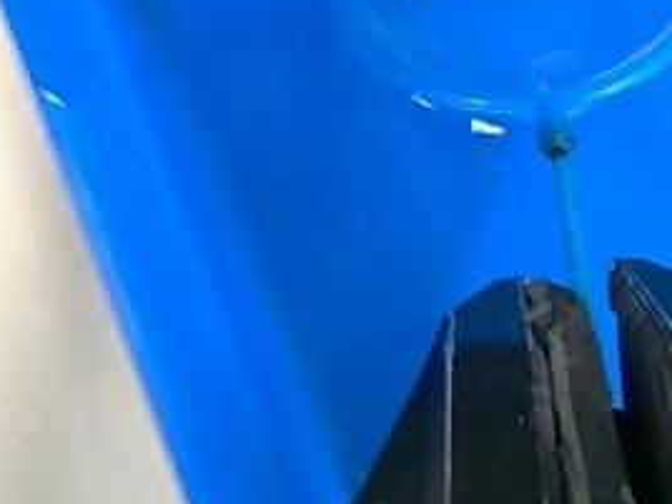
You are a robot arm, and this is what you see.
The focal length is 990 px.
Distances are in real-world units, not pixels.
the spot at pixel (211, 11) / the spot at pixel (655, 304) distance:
124 millimeters
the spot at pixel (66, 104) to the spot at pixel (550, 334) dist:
59 millimeters
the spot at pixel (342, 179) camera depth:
169 millimeters
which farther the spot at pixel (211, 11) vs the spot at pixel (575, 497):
the spot at pixel (211, 11)
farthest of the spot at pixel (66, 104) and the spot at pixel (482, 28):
the spot at pixel (482, 28)
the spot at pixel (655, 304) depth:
75 millimeters
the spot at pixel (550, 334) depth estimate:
76 millimeters
